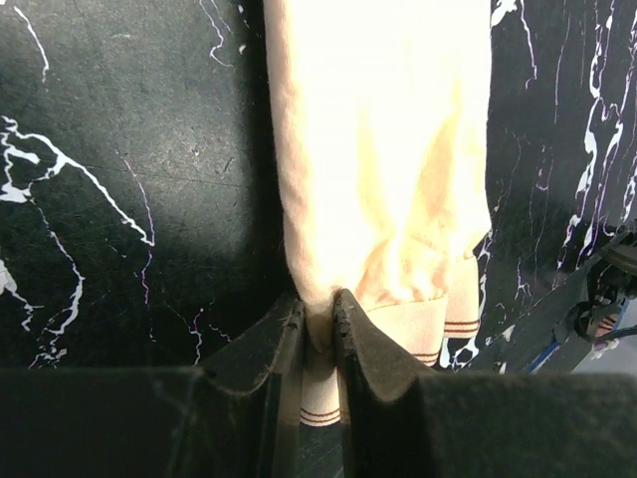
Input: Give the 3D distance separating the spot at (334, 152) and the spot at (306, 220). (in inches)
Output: around 0.8 inches
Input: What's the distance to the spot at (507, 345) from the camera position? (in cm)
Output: around 29.1 centimeters
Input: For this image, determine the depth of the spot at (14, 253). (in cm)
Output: around 9.4 centimeters
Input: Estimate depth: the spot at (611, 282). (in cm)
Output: around 38.0 centimeters
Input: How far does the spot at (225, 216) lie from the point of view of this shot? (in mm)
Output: around 124 millimeters
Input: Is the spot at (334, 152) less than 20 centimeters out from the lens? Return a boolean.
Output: true
